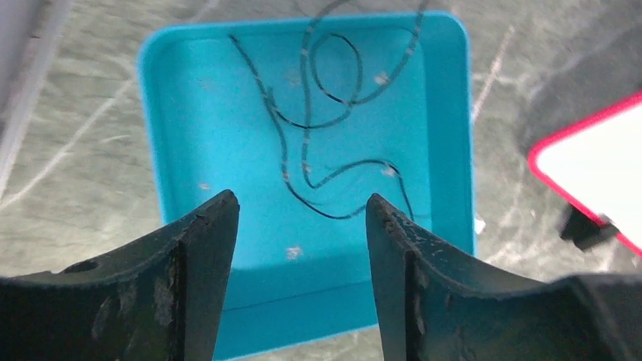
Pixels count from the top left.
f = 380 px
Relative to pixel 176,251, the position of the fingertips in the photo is higher.
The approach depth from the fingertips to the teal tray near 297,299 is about 0.009 m.
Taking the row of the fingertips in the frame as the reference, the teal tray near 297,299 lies below it.
